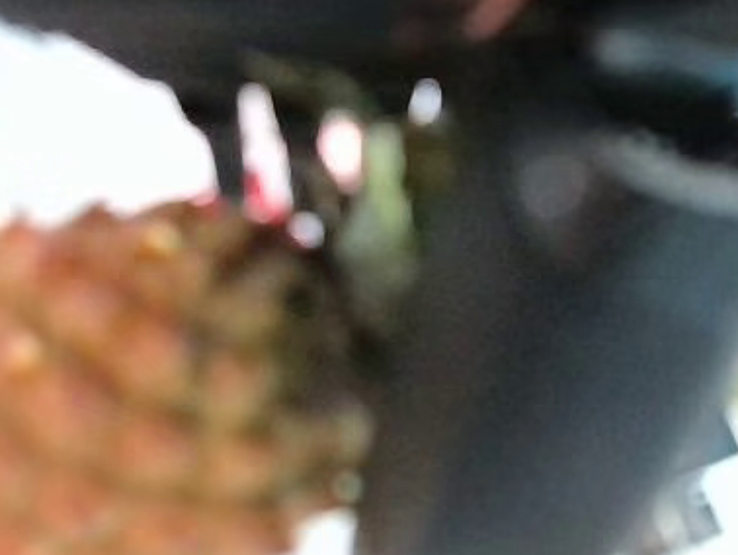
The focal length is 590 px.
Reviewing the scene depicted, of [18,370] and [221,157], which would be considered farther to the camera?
[221,157]

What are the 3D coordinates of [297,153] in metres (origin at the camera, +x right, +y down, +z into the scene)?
(-0.012, -0.021, 0.099)

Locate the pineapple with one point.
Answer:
(69, 425)

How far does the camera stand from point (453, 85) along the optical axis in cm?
7.4

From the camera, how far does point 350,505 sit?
96mm

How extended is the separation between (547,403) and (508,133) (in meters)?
0.029

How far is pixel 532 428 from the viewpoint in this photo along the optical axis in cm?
6.7

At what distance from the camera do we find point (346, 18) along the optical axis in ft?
0.196

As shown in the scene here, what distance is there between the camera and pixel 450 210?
0.068 m

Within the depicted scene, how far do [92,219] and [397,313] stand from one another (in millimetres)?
61

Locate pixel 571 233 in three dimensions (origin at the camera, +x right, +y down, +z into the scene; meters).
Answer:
(0.020, -0.004, 0.059)

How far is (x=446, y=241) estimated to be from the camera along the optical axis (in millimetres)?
69

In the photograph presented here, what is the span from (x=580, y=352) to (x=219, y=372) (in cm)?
5.8

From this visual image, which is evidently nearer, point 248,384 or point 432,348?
point 432,348

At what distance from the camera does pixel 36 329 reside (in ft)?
0.314

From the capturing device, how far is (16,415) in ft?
0.283

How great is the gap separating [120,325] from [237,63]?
50 millimetres
